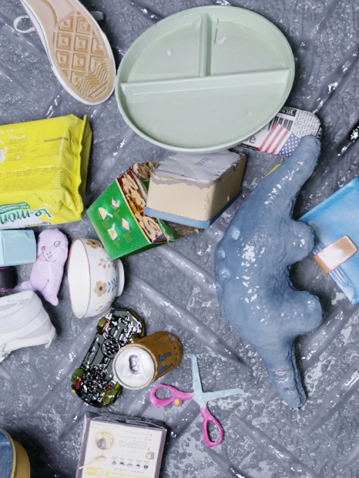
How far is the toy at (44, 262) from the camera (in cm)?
104.8
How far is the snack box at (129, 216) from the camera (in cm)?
96.3
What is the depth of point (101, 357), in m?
0.996
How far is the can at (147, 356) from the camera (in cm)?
93.9
